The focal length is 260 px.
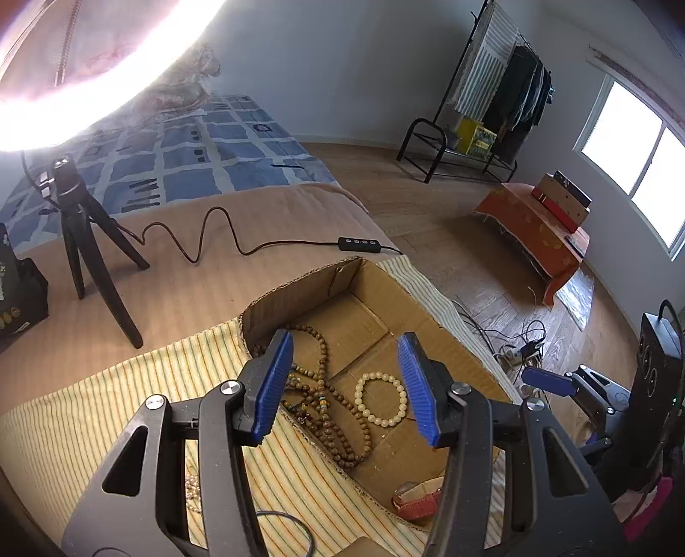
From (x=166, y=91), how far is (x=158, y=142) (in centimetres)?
25.1

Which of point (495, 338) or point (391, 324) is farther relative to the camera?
point (495, 338)

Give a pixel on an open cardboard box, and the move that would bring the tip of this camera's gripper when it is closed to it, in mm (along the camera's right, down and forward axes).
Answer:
(433, 326), offset (98, 24, 140)

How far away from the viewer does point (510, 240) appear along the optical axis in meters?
1.33

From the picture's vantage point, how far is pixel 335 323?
29.7 centimetres

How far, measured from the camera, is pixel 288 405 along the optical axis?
21.5 cm

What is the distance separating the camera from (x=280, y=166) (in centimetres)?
57.2

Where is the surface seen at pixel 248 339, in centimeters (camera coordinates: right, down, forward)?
(-9.1, 6.7, 24.0)

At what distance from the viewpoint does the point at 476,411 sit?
0.07 metres

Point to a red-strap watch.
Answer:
(418, 501)

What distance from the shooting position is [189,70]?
55.3cm

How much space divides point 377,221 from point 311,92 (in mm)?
952

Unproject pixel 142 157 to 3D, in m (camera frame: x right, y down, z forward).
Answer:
(-0.500, -0.285, 0.475)

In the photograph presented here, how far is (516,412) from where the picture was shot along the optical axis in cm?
6.2

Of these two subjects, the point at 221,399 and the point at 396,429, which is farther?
the point at 396,429

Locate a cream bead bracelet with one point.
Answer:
(382, 399)

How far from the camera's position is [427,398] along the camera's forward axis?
0.08 meters

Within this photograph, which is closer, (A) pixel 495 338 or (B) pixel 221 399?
(B) pixel 221 399

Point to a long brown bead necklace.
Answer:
(326,399)

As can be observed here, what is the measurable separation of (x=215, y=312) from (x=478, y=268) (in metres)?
1.12

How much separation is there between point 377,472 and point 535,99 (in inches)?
95.31
